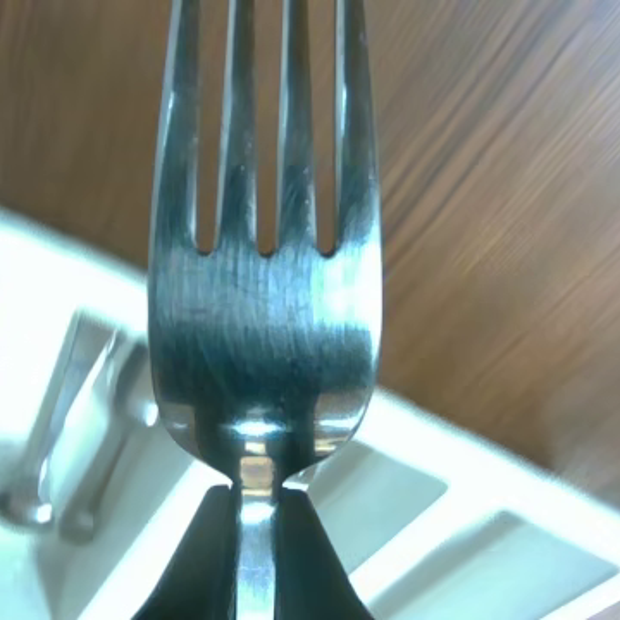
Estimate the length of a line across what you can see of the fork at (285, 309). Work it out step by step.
Physical span ≈ 3.6 cm
Endpoints: (148, 309), (379, 309)
Apparent span = 379 − 148 = 231 px
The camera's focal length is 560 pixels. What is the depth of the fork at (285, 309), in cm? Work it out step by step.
Depth = focal length × physical span / apparent span = 560 × 3.6 / 231 = 8.7 cm
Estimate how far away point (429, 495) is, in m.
0.25
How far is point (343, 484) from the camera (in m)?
0.30
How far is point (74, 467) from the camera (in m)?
0.31
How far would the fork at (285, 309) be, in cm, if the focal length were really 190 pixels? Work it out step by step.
Depth = focal length × physical span / apparent span = 190 × 3.6 / 231 = 3.0 cm
